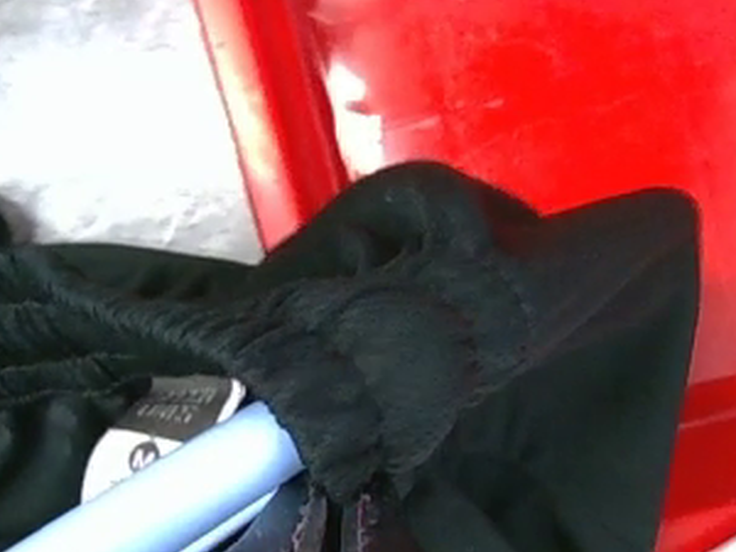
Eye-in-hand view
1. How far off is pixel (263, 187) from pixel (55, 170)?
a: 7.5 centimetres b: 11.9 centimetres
b
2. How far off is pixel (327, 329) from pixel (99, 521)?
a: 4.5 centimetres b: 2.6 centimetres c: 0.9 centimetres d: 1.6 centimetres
a
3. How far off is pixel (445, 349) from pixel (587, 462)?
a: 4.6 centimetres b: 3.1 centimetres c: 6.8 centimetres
a
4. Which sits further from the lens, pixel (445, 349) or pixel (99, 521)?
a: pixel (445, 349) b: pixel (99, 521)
a
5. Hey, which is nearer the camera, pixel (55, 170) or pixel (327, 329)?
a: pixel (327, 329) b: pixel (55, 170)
a
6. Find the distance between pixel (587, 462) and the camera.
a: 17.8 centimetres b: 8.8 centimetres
a
